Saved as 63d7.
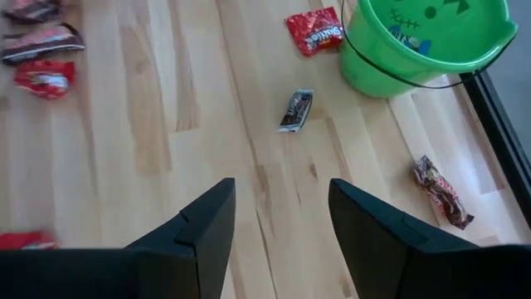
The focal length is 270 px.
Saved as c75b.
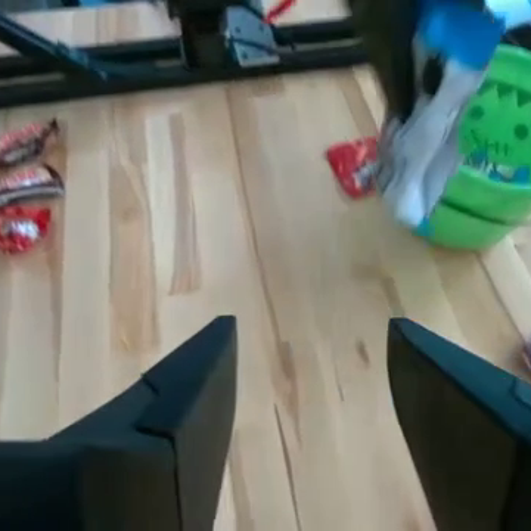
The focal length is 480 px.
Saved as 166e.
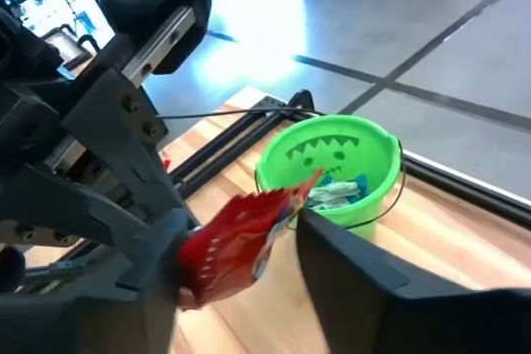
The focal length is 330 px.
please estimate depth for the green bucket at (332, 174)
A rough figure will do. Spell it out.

Forty-nine centimetres

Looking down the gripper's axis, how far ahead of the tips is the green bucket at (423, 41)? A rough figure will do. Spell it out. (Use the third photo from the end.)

Thirty centimetres

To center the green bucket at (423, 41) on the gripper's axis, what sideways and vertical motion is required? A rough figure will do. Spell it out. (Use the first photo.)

Right twenty-one centimetres and up six centimetres

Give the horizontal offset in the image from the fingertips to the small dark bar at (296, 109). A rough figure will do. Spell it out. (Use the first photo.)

Right three centimetres

